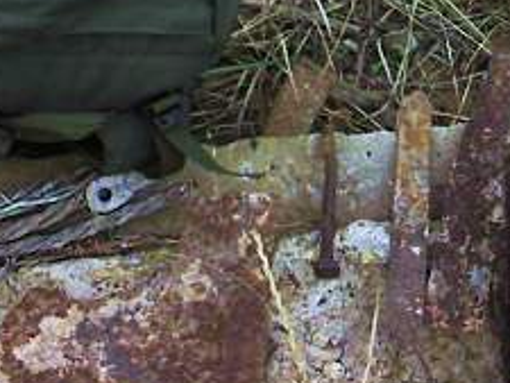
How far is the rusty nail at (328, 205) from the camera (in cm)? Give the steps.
Edges: (325, 132), (326, 279)
Real size ≈ 28.8 cm
Size in the image = sqrt((326 - 325)^2 + (279 - 132)^2) = 147 px
Focal length ≈ 1210 px
Distance = focal length * real size / size in the image = 1210 * 28.8 / 147 = 237.1 cm
